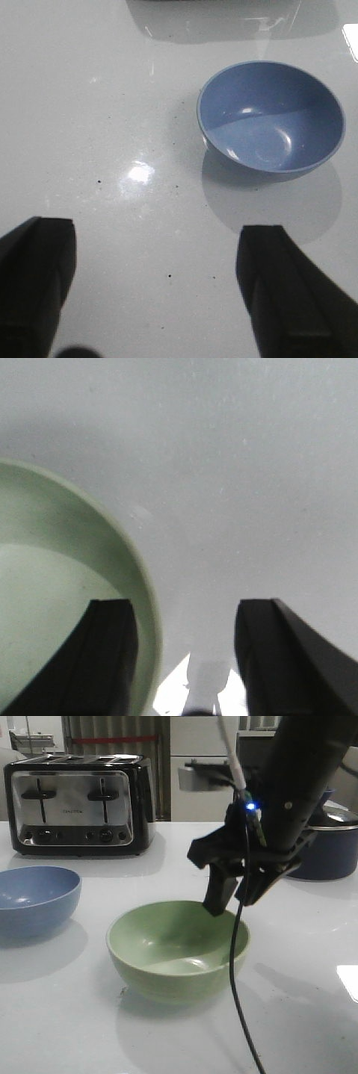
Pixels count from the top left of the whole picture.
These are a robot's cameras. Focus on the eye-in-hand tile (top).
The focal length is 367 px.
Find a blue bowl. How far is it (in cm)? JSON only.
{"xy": [271, 117], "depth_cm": 39.6}
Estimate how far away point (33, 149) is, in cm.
38.5
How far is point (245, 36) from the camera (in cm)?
47.3
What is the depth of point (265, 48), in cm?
46.2
